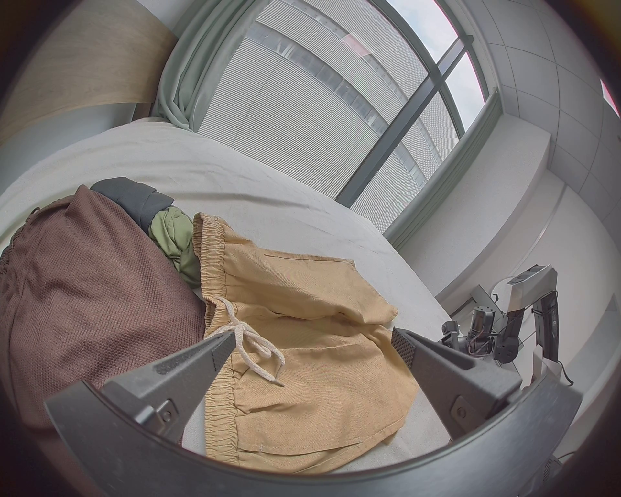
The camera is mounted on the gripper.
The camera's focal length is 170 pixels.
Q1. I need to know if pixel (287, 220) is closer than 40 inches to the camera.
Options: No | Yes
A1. Yes

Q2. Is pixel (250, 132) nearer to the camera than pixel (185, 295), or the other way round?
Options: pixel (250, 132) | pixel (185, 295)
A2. pixel (185, 295)

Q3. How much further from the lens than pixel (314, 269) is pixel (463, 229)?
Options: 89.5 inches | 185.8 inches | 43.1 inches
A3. 43.1 inches

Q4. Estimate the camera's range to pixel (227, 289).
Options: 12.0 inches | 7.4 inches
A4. 7.4 inches

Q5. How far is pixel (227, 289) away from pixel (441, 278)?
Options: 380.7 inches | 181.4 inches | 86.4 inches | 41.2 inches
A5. 86.4 inches

